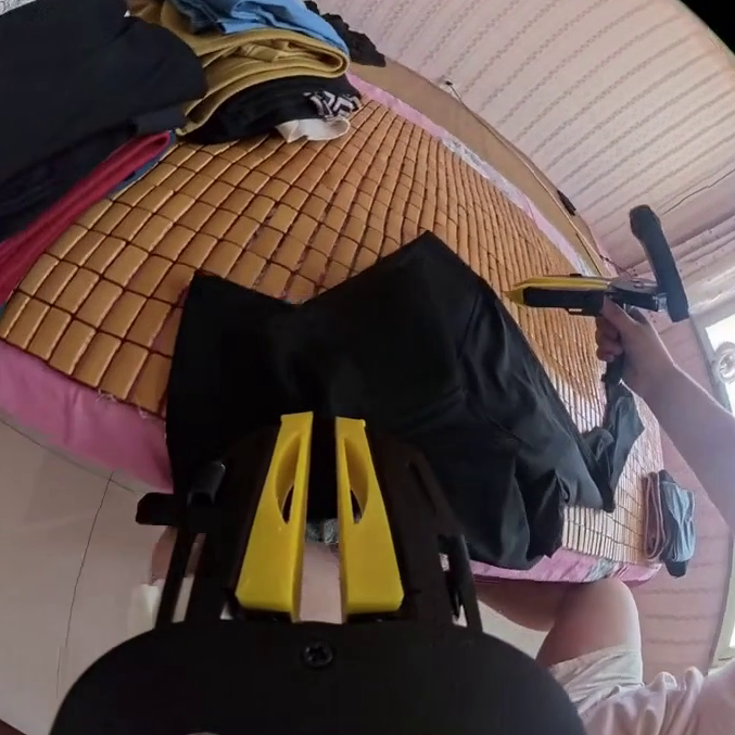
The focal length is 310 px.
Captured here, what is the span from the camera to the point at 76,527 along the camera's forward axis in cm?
40.0

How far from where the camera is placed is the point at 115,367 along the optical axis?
166mm

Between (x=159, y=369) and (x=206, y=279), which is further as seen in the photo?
(x=206, y=279)

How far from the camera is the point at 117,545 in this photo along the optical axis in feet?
1.438

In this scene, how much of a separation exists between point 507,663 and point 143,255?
0.311 meters

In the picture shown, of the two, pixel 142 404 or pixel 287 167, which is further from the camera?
pixel 287 167

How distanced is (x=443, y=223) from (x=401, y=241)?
0.135m

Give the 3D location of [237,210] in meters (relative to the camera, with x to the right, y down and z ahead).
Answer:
(-0.123, -0.160, 0.267)

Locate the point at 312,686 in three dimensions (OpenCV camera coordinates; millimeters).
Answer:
(-7, 53, 32)

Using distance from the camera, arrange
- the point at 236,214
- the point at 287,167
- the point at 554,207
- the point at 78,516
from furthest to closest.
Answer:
the point at 554,207
the point at 78,516
the point at 287,167
the point at 236,214

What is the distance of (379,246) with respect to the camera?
1.133 feet

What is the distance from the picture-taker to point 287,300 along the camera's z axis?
9.99 inches

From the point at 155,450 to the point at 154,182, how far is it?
0.266 metres

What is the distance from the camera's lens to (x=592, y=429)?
20.19 inches

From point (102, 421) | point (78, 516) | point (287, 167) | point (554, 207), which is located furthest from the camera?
point (554, 207)

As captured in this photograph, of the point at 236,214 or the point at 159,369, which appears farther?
the point at 236,214

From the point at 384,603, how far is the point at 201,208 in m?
0.327

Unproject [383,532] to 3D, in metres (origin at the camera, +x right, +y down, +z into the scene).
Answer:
(0.005, 0.042, 0.071)

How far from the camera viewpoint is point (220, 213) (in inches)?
10.13

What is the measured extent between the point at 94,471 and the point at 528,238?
1164 mm

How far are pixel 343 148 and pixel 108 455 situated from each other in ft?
1.658

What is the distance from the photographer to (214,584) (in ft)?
0.166

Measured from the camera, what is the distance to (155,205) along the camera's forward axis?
0.226 meters
